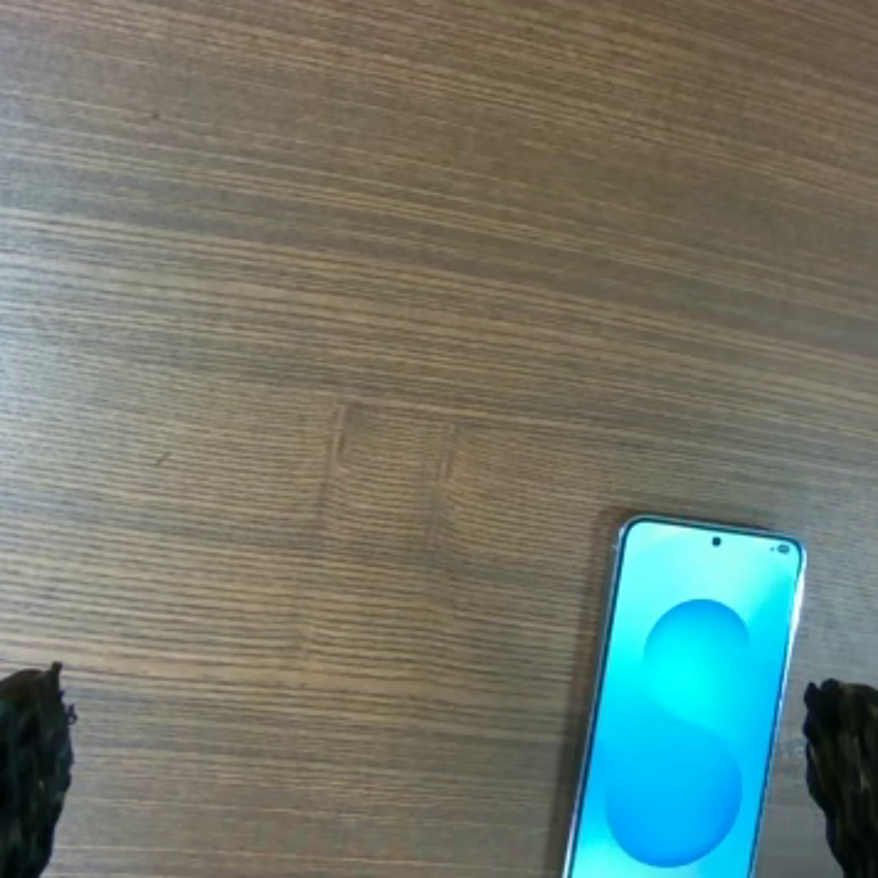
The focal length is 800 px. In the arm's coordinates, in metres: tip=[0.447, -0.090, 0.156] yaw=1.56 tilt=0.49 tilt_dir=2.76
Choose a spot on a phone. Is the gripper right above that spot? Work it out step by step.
Phone: pixel (681, 706)
Going straight down, the gripper lands at: (352, 537)
Offset right in the picture ≈ 0.114 m
Offset up in the picture ≈ -0.060 m
Picture right, in the arm's axes = (cos(yaw), sin(yaw)) = (cos(1.56), sin(1.56)) = (0.011, 1.000)
Picture up, in the arm's axes = (-sin(yaw), cos(yaw)) = (-1.000, 0.011)
Move = offset right × picture right + offset up × picture up = 0.114 × (0.011, 1.000) + (-0.060) × (-1.000, 0.011) = (0.061, 0.113) m
New position = tip + move = (0.447, -0.090) + (0.061, 0.113) = (0.508, 0.023) m
Distance to move = √(0.061² + 0.113²) = 0.128 m
Lined up (within 0.02 m)? 0.128 ≥ 0.02, so no
